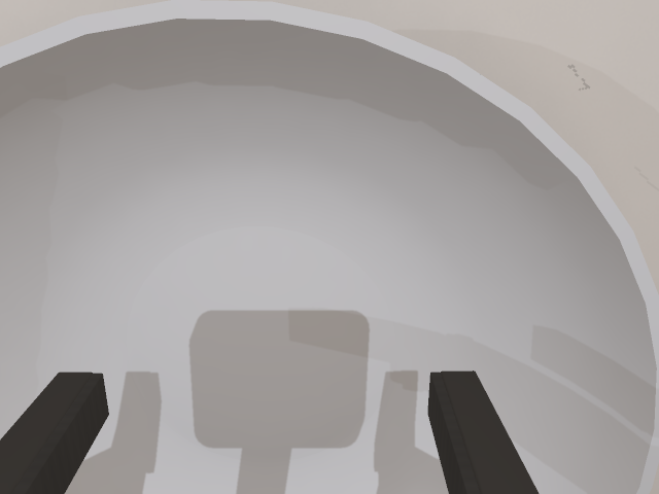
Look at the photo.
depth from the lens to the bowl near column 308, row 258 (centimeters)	16.5
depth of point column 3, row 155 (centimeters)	12.8
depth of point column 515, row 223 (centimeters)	13.9
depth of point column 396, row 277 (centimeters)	16.7
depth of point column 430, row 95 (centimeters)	11.7
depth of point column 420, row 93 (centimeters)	11.7
